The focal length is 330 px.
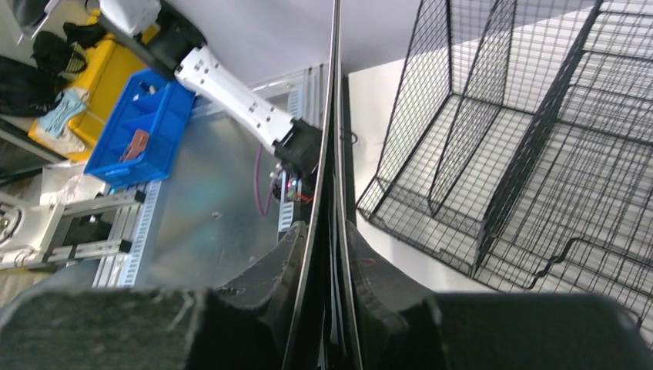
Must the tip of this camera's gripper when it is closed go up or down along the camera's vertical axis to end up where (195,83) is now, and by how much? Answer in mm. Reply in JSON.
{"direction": "up", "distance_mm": 177}

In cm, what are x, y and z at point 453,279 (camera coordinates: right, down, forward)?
(18.7, 13.4, 48.7)

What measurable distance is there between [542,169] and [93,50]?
2.85 meters

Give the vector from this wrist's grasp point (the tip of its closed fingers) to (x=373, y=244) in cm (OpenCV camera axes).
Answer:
(7.9, 7.7, 40.5)

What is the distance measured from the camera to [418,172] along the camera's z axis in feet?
1.92

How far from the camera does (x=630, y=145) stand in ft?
1.59

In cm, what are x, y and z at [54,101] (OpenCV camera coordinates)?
(-175.6, -55.7, 211.7)

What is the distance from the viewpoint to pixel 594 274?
1.407ft

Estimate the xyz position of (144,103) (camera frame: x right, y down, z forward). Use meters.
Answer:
(-0.507, -0.234, 0.917)

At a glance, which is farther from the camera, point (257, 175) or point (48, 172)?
point (48, 172)

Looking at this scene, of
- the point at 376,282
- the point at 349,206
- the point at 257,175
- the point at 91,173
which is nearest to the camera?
the point at 376,282

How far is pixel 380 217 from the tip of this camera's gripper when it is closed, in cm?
42.8

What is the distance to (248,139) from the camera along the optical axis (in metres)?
0.78

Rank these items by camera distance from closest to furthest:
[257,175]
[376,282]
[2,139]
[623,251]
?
[376,282] → [623,251] → [257,175] → [2,139]

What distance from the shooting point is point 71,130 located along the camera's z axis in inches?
79.57

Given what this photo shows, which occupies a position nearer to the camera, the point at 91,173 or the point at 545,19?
the point at 545,19

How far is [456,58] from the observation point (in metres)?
0.67

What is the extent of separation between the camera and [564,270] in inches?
17.31

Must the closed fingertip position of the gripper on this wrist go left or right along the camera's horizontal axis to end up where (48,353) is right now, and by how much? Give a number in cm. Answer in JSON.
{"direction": "left", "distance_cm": 2.4}

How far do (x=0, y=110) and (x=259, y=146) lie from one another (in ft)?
7.39

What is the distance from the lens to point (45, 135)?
80.28 inches

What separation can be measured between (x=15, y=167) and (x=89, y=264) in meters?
2.61

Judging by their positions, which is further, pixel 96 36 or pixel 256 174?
pixel 96 36

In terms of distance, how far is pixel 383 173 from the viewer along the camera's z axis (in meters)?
0.61

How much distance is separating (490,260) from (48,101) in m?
2.67

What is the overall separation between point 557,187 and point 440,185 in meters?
0.17

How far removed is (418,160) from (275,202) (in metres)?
0.29
